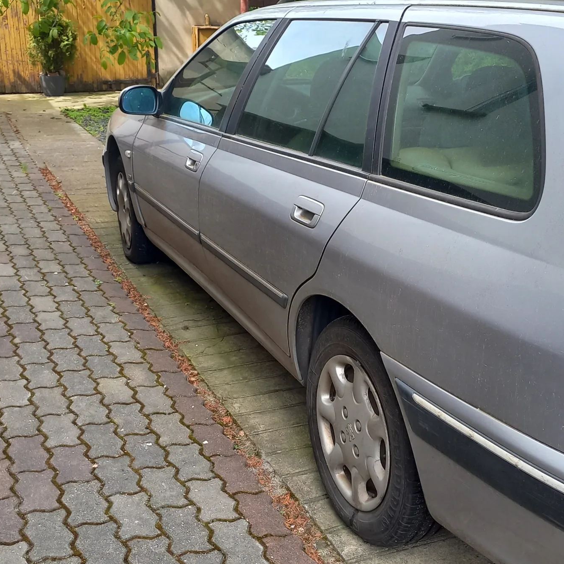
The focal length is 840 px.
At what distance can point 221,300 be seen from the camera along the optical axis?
4090 millimetres

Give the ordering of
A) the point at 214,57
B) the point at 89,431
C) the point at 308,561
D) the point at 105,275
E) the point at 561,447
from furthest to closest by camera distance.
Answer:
1. the point at 105,275
2. the point at 214,57
3. the point at 89,431
4. the point at 308,561
5. the point at 561,447

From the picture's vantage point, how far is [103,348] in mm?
4446

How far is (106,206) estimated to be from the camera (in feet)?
24.3

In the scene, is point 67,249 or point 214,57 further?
point 67,249

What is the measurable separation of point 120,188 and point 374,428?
11.5ft

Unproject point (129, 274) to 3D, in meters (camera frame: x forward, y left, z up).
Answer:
(5.66, 1.02, 0.05)

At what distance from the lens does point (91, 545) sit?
9.28ft

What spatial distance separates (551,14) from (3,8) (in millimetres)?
10234

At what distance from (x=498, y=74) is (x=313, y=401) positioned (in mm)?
1396

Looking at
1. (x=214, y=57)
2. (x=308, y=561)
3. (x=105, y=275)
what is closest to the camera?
(x=308, y=561)

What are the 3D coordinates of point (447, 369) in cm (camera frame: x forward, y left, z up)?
(218, -44, -23)

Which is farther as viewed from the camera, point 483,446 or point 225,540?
point 225,540

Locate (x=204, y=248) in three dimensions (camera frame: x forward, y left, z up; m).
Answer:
(4.06, 0.37, 0.16)

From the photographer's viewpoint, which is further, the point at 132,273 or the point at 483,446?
the point at 132,273

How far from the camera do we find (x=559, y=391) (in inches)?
72.3

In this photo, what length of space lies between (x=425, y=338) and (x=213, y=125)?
213 centimetres

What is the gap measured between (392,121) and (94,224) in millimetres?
4554

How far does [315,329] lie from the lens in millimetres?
3043

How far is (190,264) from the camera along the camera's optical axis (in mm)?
4483

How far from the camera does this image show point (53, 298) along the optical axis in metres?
5.14

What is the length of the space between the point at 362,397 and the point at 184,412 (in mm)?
1285

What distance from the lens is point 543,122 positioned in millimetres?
2022
